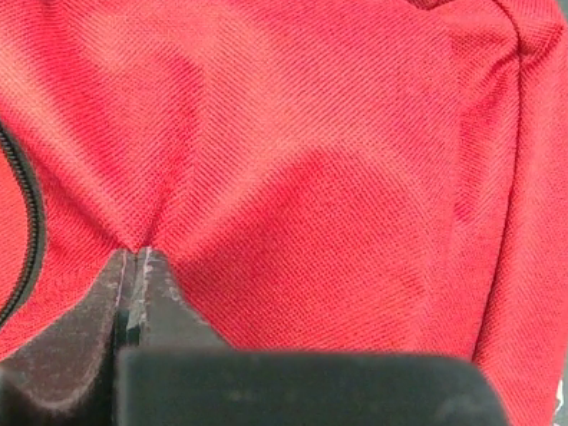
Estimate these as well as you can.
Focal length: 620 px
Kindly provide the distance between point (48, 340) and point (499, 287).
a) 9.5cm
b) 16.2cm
b
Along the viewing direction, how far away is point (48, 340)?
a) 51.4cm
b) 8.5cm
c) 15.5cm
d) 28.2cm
b
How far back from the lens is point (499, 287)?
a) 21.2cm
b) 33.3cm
a
